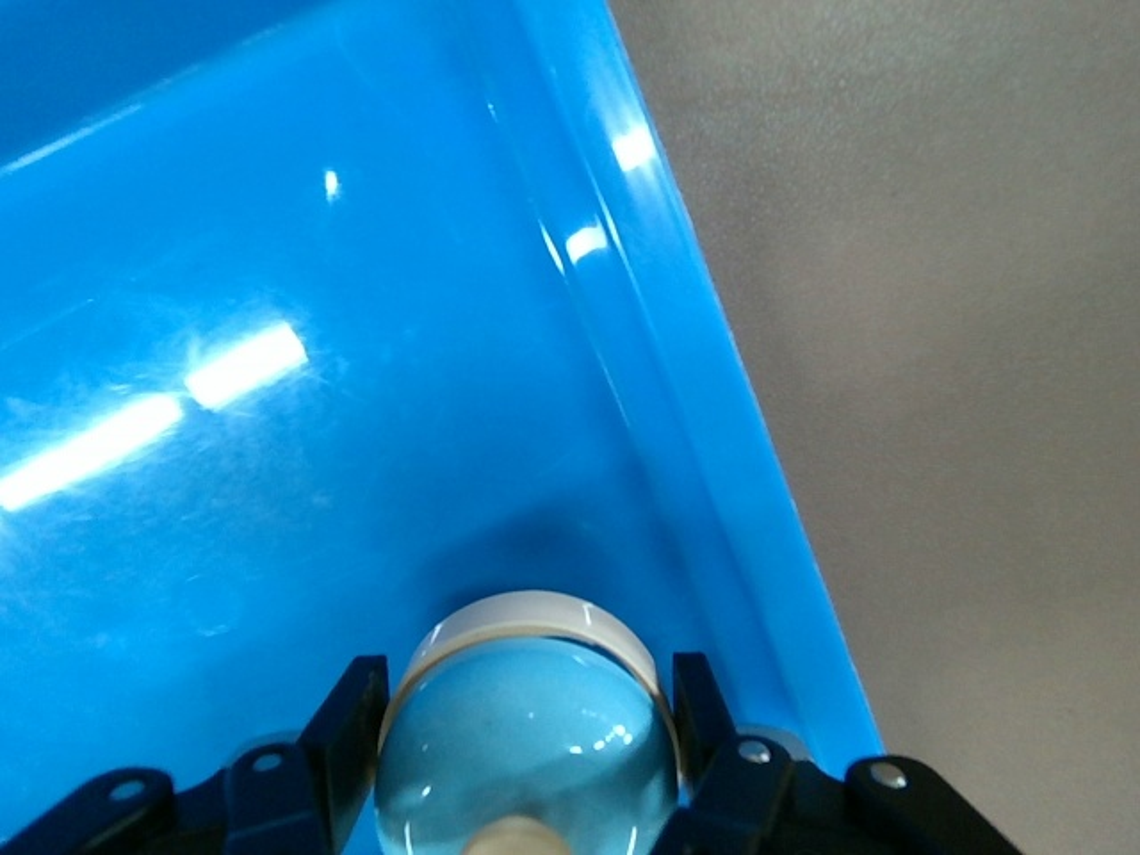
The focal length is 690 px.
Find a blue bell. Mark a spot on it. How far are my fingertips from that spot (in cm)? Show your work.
Where the fingertips would meet: at (528, 681), depth ≈ 16.4 cm
Blue bell: at (531, 724), depth ≈ 11.6 cm
Ahead = object depth - fingertip depth = 11.6 - 16.4 = -4.8 cm
Right of the fingertips ≈ 0.4 cm
Down from the fingertips ≈ -1.0 cm
Distance = √(ahead² + right² + down²) = √((-4.8)² + 0.4² + (-1.0)²) = 4.9 cm
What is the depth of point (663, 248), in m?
0.121
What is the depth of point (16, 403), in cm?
16.0
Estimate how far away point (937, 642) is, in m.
0.172
